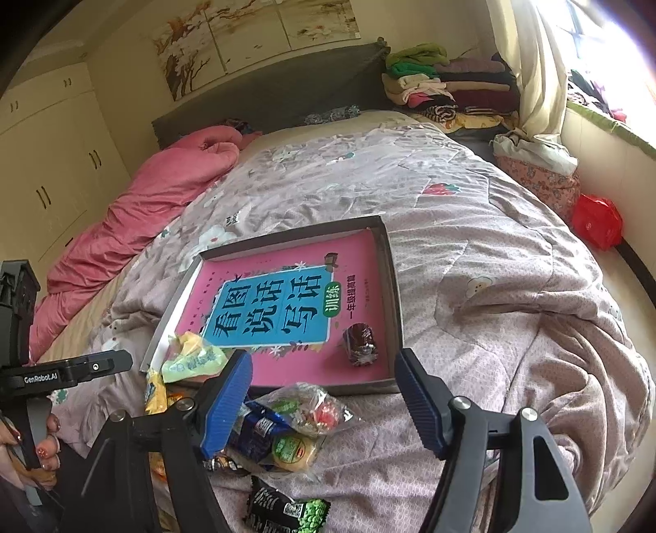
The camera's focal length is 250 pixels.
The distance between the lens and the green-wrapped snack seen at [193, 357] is 25 cm.
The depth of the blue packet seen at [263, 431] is 17 cm.
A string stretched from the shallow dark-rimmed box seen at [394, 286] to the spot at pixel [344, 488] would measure 19 cm.
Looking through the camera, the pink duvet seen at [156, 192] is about 64 cm away.
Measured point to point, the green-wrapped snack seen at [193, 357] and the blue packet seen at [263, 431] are 13 cm apart.
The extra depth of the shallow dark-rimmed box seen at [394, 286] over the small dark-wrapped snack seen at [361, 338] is 4 cm.
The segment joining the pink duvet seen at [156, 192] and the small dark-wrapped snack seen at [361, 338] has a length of 81 cm.
